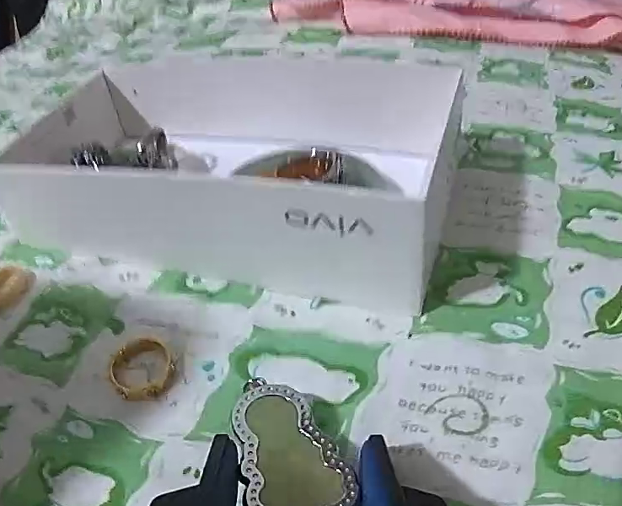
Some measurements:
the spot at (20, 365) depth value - 163mm
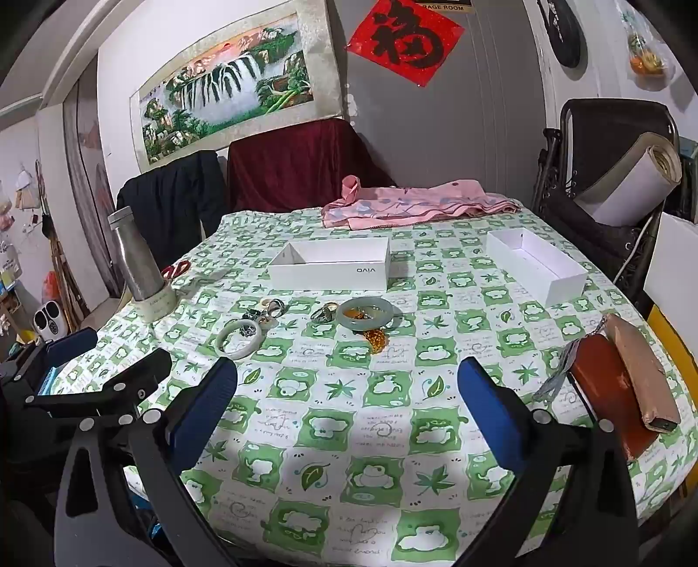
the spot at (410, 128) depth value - 833mm
